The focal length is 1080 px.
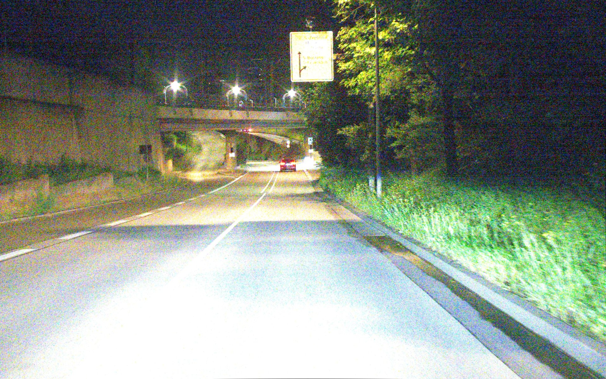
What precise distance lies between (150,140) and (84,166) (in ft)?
87.7

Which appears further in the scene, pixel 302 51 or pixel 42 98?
pixel 42 98

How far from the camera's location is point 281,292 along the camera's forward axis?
1352 centimetres

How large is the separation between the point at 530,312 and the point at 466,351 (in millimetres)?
1552

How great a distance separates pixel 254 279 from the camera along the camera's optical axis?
15046 millimetres

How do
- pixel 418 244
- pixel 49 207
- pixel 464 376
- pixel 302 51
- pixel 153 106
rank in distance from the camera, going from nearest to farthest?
pixel 464 376 < pixel 418 244 < pixel 49 207 < pixel 302 51 < pixel 153 106

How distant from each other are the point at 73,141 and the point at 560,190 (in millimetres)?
39978

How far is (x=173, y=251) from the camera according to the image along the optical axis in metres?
20.2

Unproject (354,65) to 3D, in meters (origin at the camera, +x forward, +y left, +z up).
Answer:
(49.57, -2.45, 5.45)

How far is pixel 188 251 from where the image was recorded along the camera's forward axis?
2017cm

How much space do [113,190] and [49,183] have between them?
13995 millimetres

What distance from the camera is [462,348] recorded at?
9419 millimetres

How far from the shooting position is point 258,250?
20276mm

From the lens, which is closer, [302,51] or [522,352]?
[522,352]

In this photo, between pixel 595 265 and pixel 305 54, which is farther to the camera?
pixel 305 54

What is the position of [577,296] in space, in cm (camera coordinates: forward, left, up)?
(1060, -271, -107)

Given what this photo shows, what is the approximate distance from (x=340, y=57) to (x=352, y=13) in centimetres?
208

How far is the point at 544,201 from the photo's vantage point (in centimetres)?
1981

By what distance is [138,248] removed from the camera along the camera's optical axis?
828 inches

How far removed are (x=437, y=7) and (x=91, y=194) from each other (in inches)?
1450

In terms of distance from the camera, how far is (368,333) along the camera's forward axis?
10150mm

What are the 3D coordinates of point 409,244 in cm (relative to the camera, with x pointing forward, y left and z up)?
(2141, -215, -116)

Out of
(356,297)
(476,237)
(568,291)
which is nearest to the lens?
(568,291)
